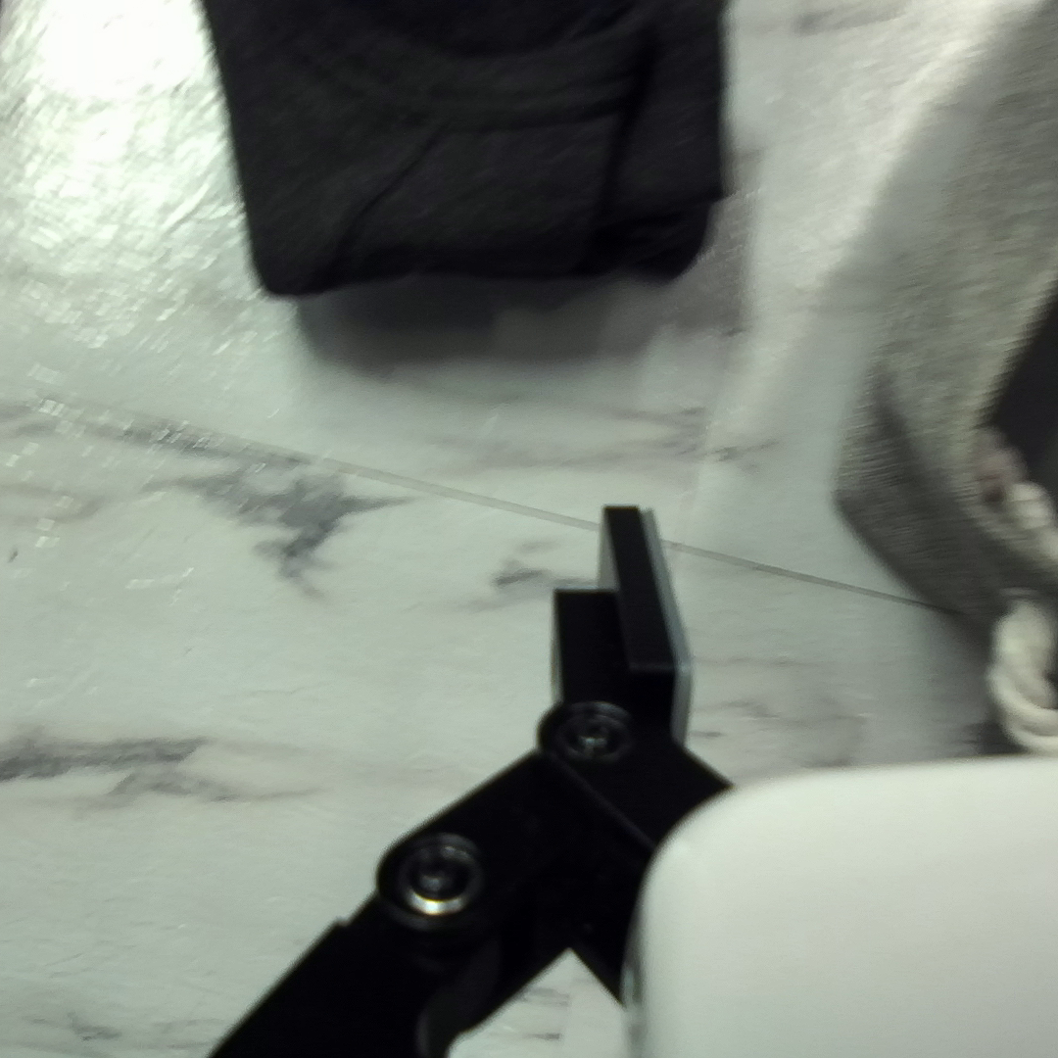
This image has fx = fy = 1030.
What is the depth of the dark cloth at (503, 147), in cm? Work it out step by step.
Real size ~ 16.6 cm
Opposite edges: (234, 147), (719, 147)
Size in the image = 719 - 234 = 485 px
Distance = focal length * real size / size in the image = 1030 * 16.6 / 485 = 35.3 cm
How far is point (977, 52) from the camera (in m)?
0.413
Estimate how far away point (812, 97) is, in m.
0.412
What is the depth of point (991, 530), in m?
0.302
